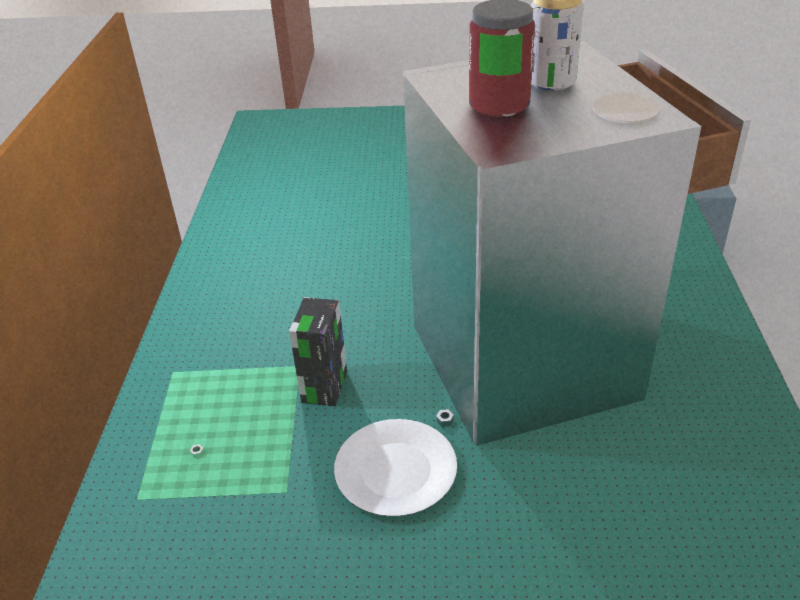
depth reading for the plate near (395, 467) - 4.3 feet
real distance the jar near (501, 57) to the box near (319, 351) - 1.8 feet
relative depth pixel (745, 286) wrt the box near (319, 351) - 5.1 feet
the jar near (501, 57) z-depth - 3.5 feet
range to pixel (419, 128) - 4.0 feet
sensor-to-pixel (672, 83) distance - 4.2 feet
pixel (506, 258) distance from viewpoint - 3.6 feet
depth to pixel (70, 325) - 6.1 feet
